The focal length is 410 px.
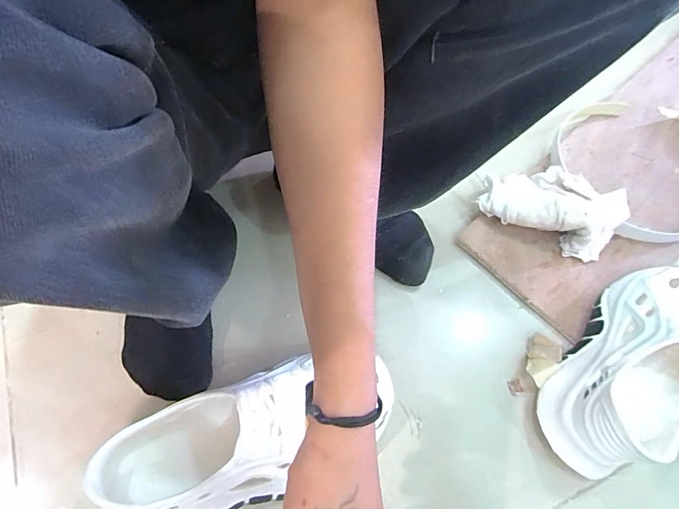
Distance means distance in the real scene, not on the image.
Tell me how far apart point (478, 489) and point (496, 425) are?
0.06 metres

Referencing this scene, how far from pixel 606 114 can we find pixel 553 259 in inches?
10.91

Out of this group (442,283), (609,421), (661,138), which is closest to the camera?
(609,421)

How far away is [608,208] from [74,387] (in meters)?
0.62

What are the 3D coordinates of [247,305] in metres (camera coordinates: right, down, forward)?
(-0.105, 0.058, 0.460)

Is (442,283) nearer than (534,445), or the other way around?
(534,445)

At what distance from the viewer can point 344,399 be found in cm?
20.7

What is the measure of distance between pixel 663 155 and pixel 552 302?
1.097ft

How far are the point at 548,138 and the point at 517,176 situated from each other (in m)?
0.10

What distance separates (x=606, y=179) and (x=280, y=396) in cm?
50.9

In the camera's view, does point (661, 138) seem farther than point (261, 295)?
Yes

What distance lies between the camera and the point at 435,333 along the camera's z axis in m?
0.46

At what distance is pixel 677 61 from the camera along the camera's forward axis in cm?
68.4

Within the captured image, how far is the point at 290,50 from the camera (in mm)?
208

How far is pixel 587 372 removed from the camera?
1.305 feet

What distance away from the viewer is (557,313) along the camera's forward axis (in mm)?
463

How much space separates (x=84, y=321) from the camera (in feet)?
1.43

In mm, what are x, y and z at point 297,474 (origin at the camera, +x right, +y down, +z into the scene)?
(-22, 114, 211)

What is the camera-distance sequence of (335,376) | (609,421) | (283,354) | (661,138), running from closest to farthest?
(335,376)
(609,421)
(283,354)
(661,138)

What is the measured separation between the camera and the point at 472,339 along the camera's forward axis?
0.46m

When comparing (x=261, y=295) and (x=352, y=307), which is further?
(x=261, y=295)

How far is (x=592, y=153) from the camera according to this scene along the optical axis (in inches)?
22.63

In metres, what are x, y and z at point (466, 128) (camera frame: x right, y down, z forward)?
(0.088, -0.087, 0.281)
